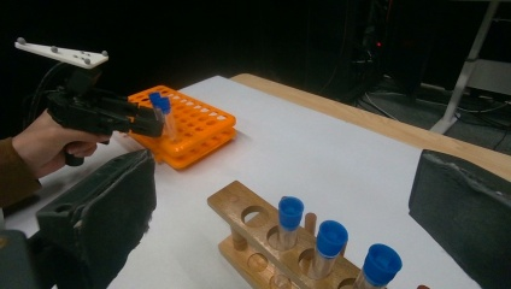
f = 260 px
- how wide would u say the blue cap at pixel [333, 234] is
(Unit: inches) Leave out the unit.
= 0.7
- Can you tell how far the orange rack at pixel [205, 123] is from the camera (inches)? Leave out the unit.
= 16.6
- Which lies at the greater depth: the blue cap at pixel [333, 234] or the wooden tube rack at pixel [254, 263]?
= wooden tube rack
